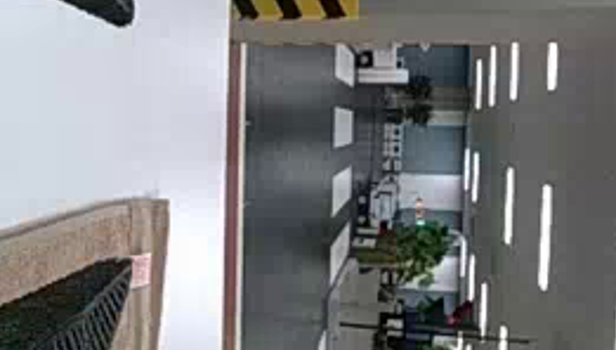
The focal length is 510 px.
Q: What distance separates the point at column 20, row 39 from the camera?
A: ~0.3 m.
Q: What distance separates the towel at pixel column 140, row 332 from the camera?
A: ~0.5 m.
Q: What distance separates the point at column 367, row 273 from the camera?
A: ~9.6 m.
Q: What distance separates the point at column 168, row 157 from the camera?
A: ~0.5 m.
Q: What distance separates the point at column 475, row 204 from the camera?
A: ~10.8 m.
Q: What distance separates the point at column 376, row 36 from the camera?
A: ~2.5 m.
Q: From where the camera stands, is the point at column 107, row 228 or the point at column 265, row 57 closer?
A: The point at column 107, row 228.
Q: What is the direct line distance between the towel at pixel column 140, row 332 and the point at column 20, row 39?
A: ~0.3 m.
